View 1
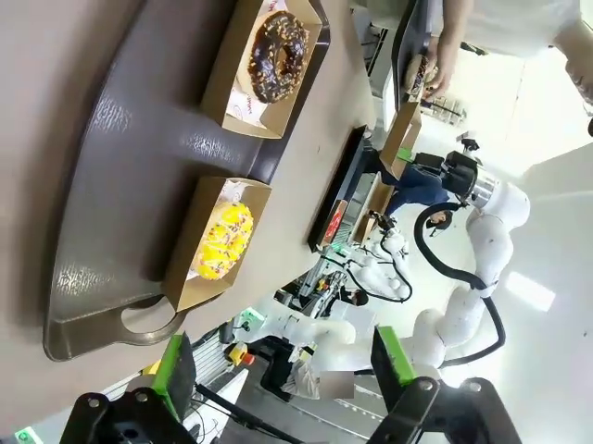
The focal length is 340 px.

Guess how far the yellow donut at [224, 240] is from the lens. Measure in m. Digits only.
0.363
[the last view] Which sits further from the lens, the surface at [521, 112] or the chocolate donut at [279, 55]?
surface at [521, 112]
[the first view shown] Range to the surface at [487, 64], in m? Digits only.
4.220
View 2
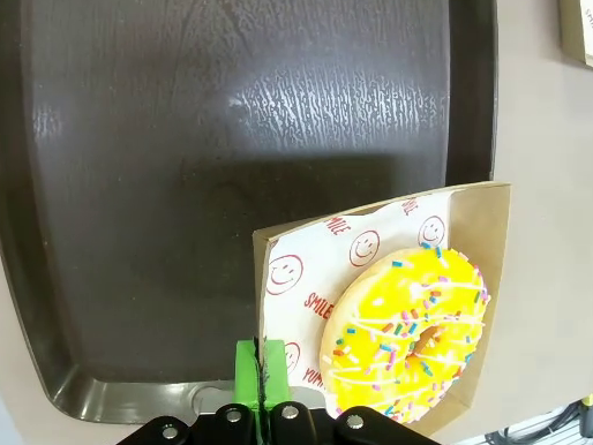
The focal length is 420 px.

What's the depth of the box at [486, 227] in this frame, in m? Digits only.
0.194
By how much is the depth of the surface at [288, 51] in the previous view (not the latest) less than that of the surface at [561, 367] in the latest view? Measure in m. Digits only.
0.050
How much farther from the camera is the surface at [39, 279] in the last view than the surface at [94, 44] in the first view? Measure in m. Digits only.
0.071
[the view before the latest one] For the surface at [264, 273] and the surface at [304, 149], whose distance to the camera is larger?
surface at [264, 273]
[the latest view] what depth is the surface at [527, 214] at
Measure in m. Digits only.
0.281
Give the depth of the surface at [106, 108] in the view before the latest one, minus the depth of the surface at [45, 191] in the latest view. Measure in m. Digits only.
-0.029
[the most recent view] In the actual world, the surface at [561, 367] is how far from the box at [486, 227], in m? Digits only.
0.273
